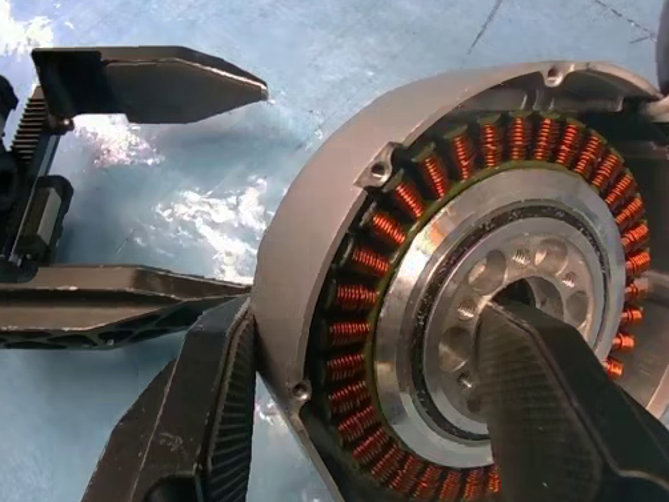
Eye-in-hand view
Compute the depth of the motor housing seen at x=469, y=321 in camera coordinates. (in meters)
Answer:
I'd estimate 0.095 m.
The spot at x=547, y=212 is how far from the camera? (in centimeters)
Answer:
Somewhere near 9.8 cm.
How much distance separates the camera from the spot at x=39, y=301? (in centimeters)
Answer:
12.9 cm.
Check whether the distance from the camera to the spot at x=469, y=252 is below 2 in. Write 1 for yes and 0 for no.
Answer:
0
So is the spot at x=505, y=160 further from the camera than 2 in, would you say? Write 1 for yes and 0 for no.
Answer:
1
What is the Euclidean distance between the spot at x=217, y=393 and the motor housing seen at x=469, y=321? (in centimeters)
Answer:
Somewhere around 4.8 cm.
